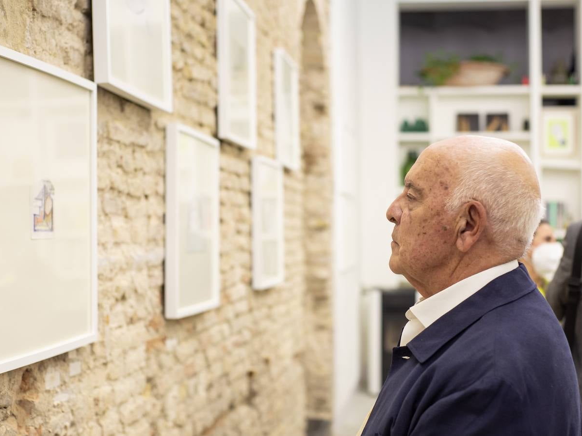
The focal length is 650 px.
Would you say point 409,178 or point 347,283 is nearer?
point 409,178

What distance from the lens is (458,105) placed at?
7.59 meters

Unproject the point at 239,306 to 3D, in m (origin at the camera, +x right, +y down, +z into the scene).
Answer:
(-0.28, 0.47, 3.44)

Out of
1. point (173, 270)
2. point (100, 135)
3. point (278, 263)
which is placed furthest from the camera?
point (278, 263)

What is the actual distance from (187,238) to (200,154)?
1.26 ft

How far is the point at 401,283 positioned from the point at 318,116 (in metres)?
2.61

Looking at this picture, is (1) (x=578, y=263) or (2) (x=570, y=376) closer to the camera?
(2) (x=570, y=376)

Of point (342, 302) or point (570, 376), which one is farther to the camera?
point (342, 302)

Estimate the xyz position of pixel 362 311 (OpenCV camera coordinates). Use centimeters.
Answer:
(84, 110, 756)

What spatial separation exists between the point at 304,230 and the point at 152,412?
135 inches

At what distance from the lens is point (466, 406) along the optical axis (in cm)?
112

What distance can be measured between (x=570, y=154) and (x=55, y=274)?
22.7 ft

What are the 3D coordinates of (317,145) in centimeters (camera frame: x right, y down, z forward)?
(24, -64, 567)

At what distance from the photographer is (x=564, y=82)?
291 inches

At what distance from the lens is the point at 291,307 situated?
459 cm

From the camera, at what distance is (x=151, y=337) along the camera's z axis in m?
2.39

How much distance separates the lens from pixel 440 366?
1.19 m

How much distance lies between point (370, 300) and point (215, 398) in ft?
13.5

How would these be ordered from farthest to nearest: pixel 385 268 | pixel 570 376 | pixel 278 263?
pixel 385 268
pixel 278 263
pixel 570 376

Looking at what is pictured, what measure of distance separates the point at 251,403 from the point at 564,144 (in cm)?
533

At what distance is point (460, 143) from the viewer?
132 cm

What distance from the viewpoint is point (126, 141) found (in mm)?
2208

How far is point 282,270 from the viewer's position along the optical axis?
4281 millimetres
